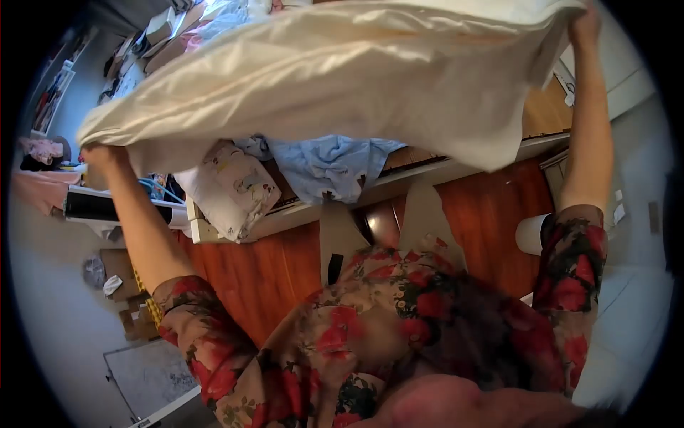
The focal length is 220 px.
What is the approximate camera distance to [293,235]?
1.26 metres

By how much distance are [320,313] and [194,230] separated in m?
0.75

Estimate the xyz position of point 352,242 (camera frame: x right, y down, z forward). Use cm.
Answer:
(2.1, 5.5, 61.0)

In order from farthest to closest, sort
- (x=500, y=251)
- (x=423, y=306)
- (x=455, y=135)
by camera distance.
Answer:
(x=500, y=251) > (x=455, y=135) > (x=423, y=306)

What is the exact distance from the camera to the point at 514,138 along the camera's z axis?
456 millimetres

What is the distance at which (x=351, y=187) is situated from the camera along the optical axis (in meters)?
0.70

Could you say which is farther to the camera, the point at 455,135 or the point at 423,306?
the point at 455,135

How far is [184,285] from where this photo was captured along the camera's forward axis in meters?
0.22

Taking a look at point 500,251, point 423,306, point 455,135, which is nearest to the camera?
point 423,306

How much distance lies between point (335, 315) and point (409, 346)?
0.12 m

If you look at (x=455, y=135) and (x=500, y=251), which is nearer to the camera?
(x=455, y=135)

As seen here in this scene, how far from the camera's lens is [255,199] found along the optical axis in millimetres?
625

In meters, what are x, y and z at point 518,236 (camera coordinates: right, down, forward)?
(0.929, 0.077, 0.906)

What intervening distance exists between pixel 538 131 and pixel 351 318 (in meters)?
1.02

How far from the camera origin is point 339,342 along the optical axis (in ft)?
0.86

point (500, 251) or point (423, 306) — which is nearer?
point (423, 306)

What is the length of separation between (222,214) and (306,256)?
2.439 ft

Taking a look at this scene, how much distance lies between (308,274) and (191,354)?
1.09 metres

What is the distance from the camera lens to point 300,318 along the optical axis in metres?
0.29

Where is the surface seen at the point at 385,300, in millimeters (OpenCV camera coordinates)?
(62, 120, 319)

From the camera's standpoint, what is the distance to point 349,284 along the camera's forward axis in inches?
14.50

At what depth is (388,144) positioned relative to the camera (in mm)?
690

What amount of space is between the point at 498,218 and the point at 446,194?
31.9cm
